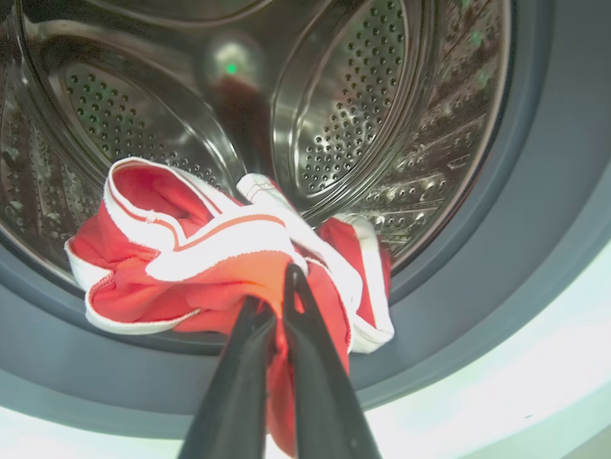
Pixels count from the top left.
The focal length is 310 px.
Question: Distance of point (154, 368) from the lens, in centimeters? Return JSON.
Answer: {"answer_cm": 20}

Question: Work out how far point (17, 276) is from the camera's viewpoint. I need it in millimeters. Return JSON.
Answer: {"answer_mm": 182}

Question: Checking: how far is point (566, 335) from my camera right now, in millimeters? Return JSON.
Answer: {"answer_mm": 195}

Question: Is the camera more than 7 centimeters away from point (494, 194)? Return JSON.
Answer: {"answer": true}

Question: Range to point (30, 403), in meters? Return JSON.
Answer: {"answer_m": 0.15}

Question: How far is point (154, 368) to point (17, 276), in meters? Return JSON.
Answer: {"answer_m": 0.11}

